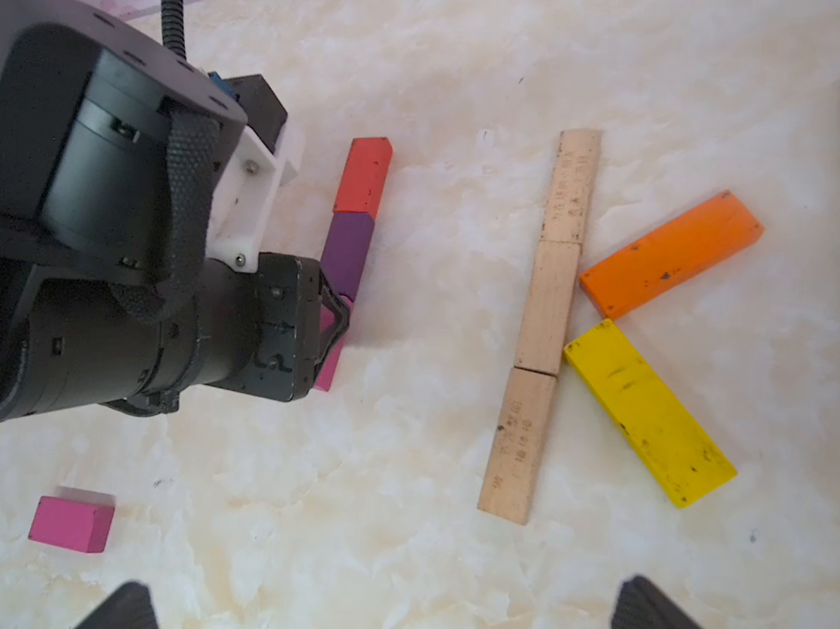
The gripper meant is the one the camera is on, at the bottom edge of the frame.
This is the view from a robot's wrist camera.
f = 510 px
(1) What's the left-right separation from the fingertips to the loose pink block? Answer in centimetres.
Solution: Left by 21.6 centimeters.
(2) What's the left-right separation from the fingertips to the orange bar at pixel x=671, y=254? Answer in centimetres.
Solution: Right by 16.2 centimeters.
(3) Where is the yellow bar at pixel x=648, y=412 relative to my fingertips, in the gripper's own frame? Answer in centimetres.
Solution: Right by 13.7 centimeters, down by 6.4 centimeters, forward by 14.8 centimeters.
